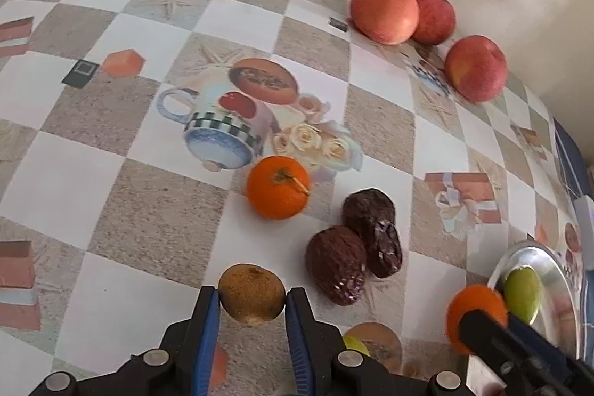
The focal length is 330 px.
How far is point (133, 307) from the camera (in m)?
0.160
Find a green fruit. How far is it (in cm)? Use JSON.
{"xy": [522, 287], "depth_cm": 19.7}
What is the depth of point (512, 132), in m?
0.316
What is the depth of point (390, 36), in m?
0.272
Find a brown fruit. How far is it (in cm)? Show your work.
Location: (250, 290)
Opposite edges: (251, 264), (251, 325)
Size in pixels = 325 − 264 = 61 px
True size ≈ 2.4 cm
Depth = focal length × true size / size in pixels = 330 × 2.4 / 61 = 13.0 cm
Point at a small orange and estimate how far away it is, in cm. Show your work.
Location: (279, 182)
Opposite edges: (276, 219), (281, 156)
Size in pixels = √((281 − 276)² + (219 − 156)²) = 63 px
True size ≈ 3.5 cm
Depth = focal length × true size / size in pixels = 330 × 3.5 / 63 = 18.3 cm
